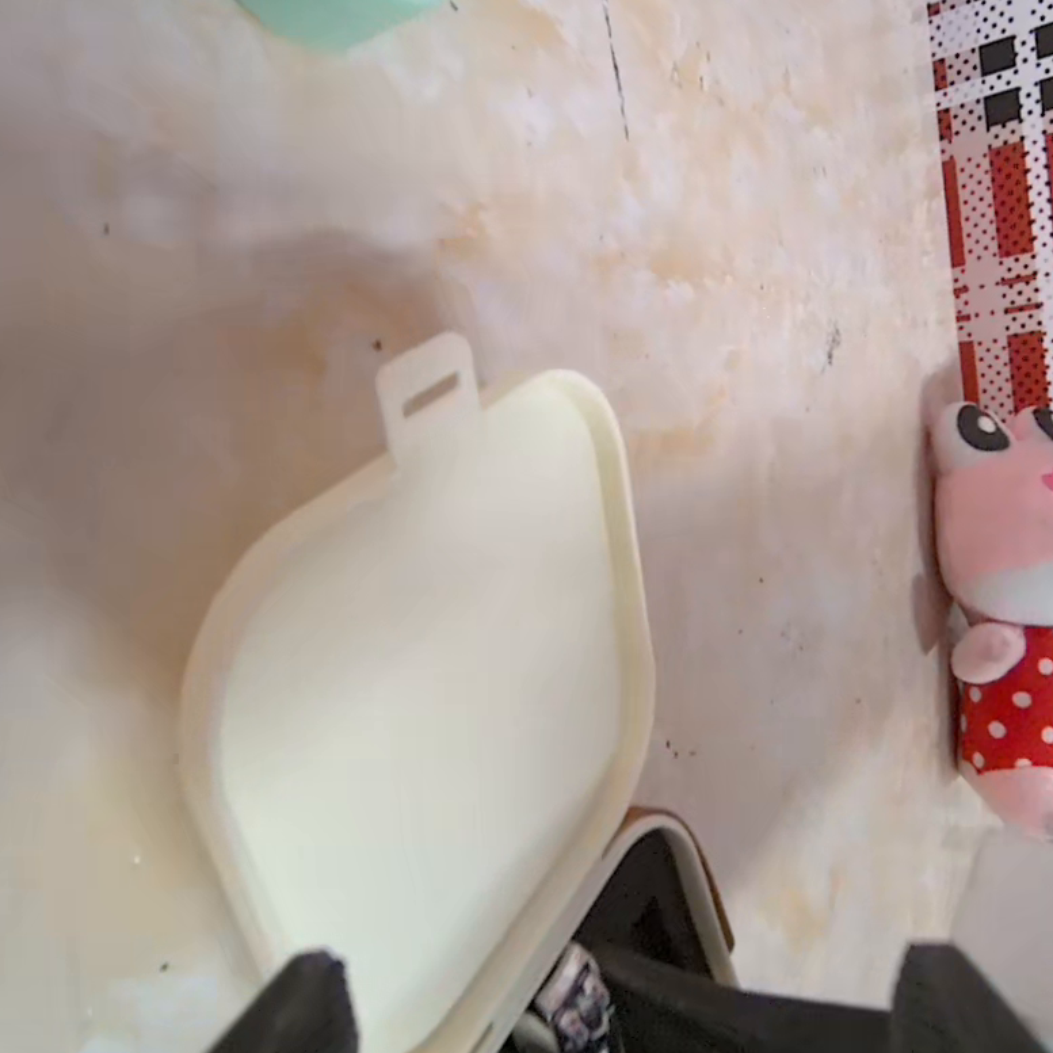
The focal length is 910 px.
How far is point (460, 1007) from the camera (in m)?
0.182
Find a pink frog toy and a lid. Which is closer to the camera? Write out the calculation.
Pink frog toy: pixel (1027, 512), depth ≈ 44.3 cm
Lid: pixel (422, 660), depth ≈ 18.3 cm
Comparison: 18.3 < 44.3
Closer to the camera: lid
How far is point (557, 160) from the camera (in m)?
0.238
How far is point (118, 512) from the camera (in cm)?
14.0
